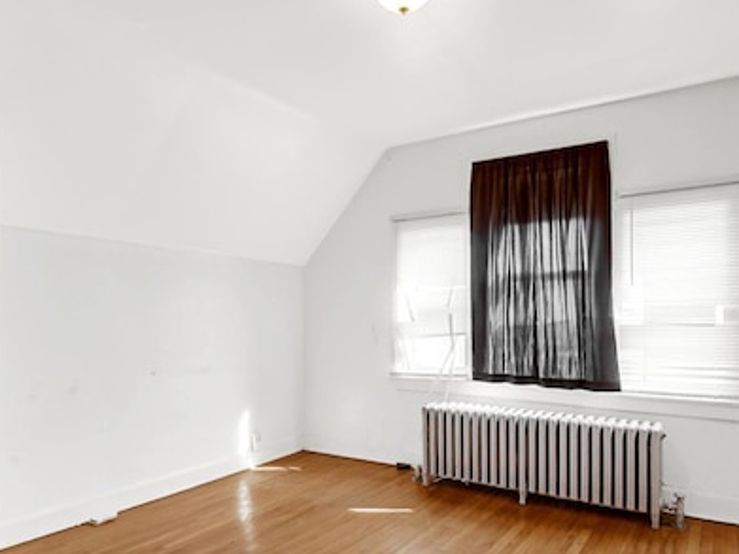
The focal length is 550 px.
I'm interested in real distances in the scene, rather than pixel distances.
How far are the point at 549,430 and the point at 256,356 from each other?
247cm

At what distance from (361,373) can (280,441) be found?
982mm

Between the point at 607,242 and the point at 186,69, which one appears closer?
the point at 186,69

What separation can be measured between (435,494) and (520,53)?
2.93 m

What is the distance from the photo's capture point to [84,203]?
3371 mm

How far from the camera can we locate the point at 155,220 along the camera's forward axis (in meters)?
3.83

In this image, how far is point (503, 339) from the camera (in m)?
4.16

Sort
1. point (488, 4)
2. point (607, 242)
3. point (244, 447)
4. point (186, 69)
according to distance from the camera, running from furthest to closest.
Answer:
point (244, 447)
point (607, 242)
point (186, 69)
point (488, 4)

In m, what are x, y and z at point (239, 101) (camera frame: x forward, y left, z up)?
(3.60, 0.82, 1.09)

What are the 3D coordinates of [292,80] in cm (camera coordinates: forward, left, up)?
(344, 46, 116)

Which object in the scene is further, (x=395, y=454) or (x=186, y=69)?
(x=395, y=454)

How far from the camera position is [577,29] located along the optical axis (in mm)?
2865

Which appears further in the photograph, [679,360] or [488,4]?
[679,360]

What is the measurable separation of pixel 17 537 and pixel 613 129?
4.54m

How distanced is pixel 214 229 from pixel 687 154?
3.32 m

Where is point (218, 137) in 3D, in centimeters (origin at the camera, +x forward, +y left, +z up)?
(373, 99, 90)

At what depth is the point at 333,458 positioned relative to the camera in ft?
16.2

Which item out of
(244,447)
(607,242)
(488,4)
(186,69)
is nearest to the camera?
(488,4)

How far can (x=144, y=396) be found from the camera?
12.5 ft

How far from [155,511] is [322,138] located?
293 centimetres

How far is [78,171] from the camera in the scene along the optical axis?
10.6 feet

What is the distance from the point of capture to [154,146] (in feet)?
11.3

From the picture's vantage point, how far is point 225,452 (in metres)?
4.41
